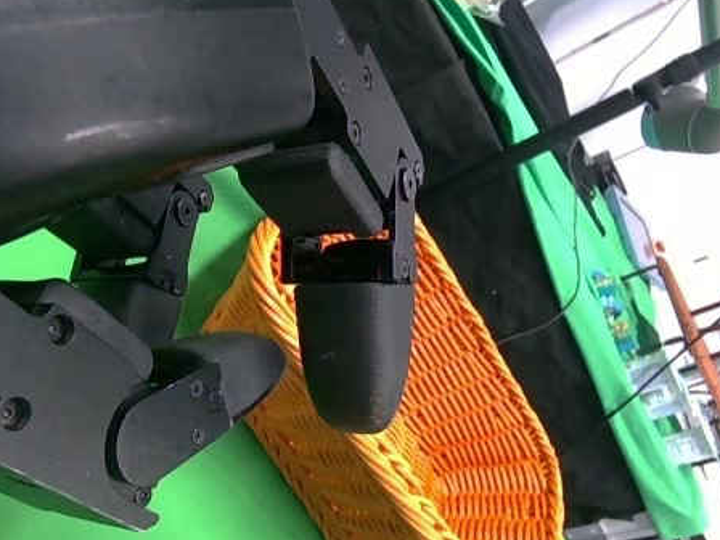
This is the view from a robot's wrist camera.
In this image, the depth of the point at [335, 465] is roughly 30.5 centimeters.
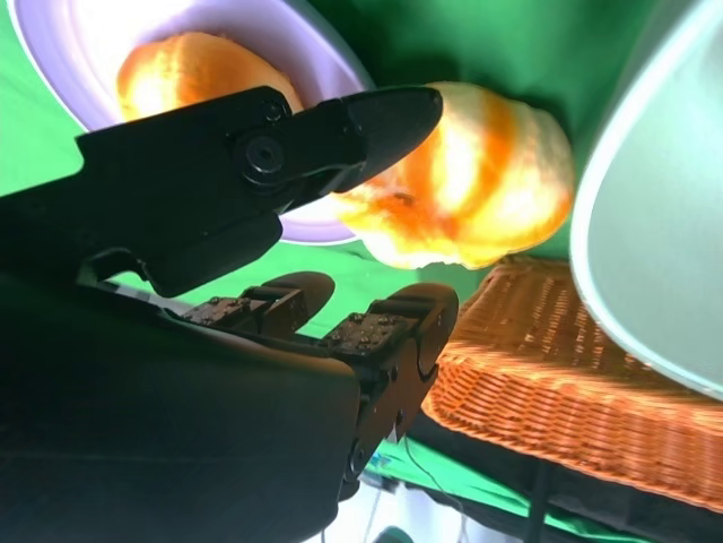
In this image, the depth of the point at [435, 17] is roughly 16.0 centimeters.
